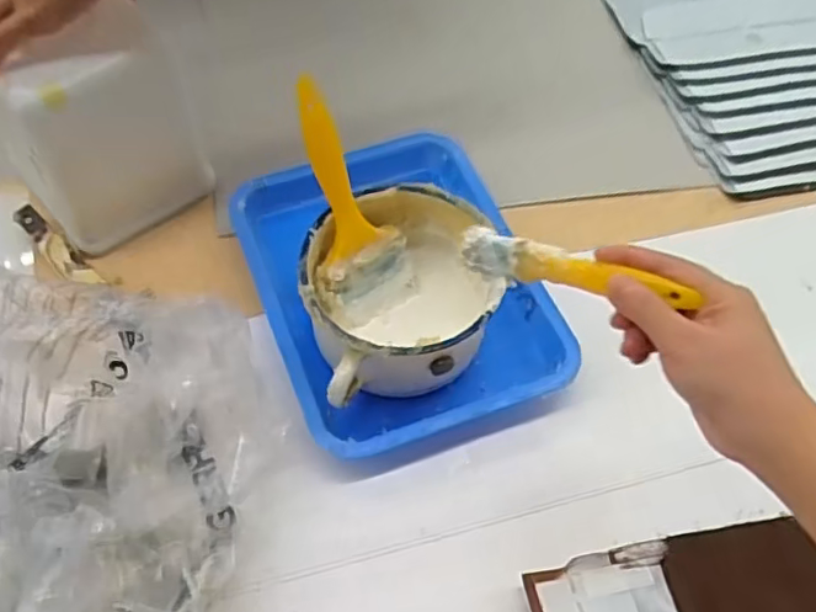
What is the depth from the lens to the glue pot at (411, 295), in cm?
53.0
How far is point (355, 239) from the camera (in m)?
0.50
